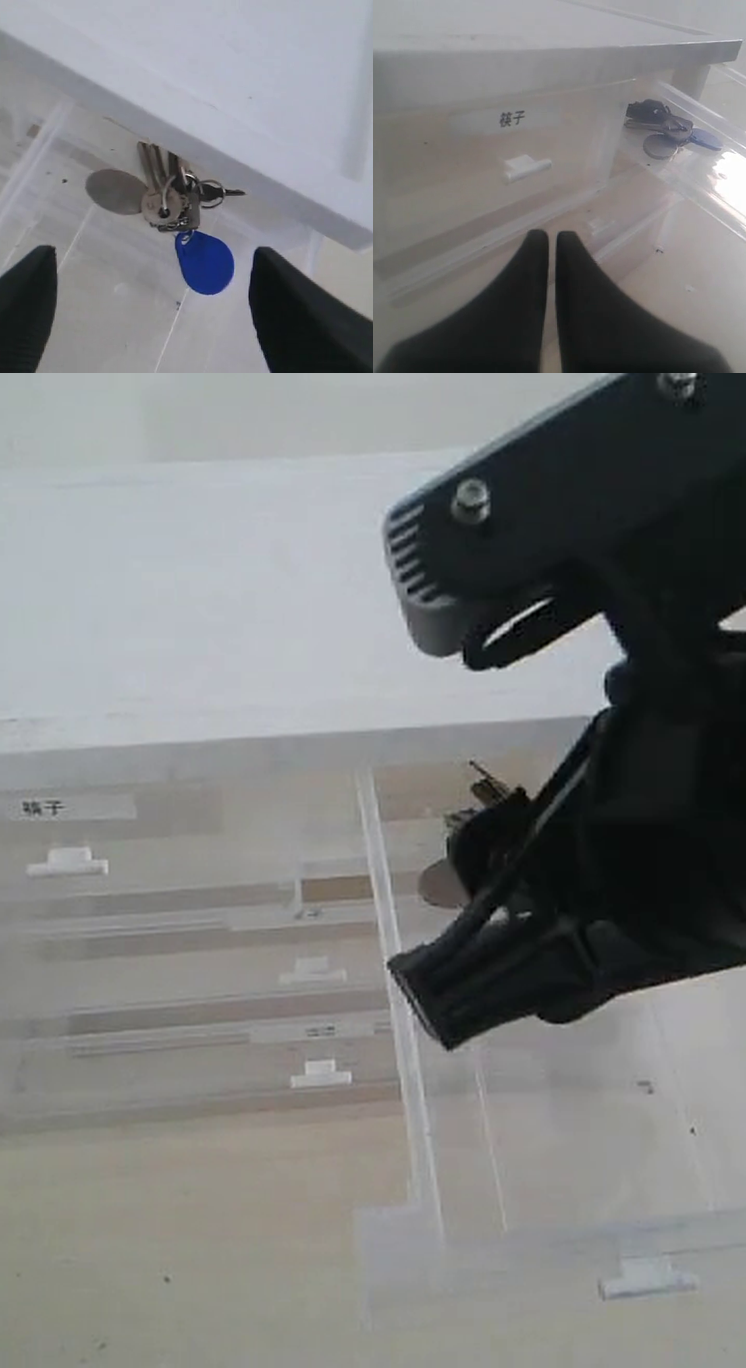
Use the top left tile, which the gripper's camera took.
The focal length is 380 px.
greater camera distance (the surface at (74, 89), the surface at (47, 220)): surface at (47, 220)
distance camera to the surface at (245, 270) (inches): 15.3
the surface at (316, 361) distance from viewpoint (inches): 3.2
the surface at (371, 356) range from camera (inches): 2.7
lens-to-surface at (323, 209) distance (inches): 6.7
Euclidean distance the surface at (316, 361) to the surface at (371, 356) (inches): 0.6
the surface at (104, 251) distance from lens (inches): 13.7
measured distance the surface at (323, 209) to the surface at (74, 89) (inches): 4.7
